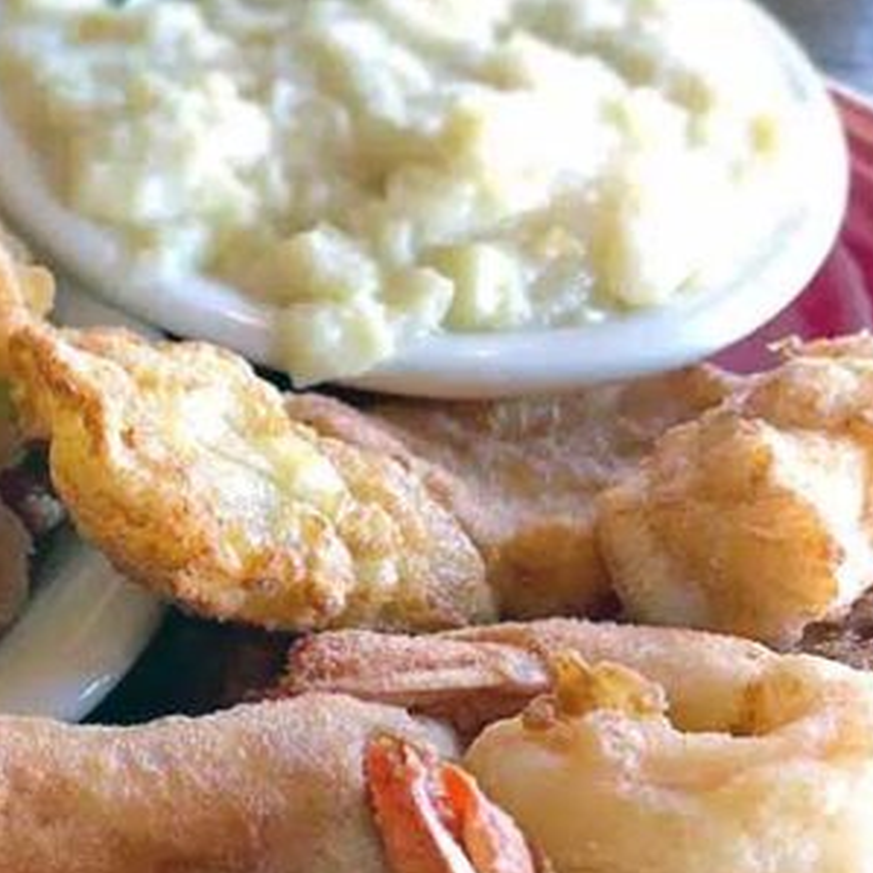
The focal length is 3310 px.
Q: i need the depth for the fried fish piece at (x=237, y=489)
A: About 381 mm
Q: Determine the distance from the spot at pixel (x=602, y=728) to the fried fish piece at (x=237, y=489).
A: About 58 mm
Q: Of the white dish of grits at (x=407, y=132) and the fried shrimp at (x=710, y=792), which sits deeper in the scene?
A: The white dish of grits
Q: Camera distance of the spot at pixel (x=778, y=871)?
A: About 327 mm
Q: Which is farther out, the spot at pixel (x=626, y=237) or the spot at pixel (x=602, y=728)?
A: The spot at pixel (x=626, y=237)
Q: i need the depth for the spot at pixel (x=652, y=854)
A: About 330 mm
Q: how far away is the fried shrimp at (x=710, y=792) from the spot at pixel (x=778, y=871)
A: About 11 mm
